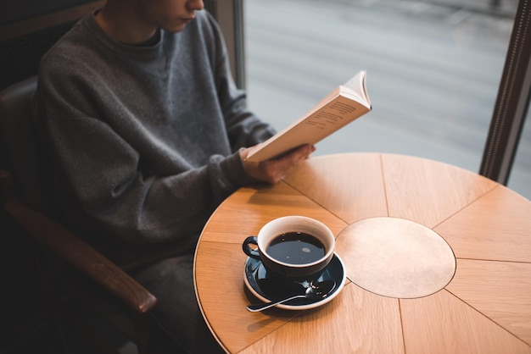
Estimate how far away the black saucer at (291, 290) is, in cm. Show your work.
Opposite edges: (243, 285), (345, 280)
Physical size across the line of sight ≈ 19.3 cm
Apparent size = sqrt((345 - 243)^2 + (285 - 280)^2) = 102 px
Focal length ≈ 550 px
Distance = focal length * physical size / apparent size = 550 * 19.3 / 102 = 104.1 cm
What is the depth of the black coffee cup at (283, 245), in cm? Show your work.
Opposite edges: (241, 247), (334, 247)
Physical size across the line of sight ≈ 17.7 cm
Apparent size = 334 - 241 = 93 px
Distance = focal length * physical size / apparent size = 550 * 17.7 / 93 = 104.7 cm
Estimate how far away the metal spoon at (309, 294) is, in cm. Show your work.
Opposite edges: (246, 308), (335, 286)
Physical size across the line of sight ≈ 17.0 cm
Apparent size = sqrt((335 - 246)^2 + (308 - 286)^2) = 92 px
Distance = focal length * physical size / apparent size = 550 * 17.0 / 92 = 101.6 cm
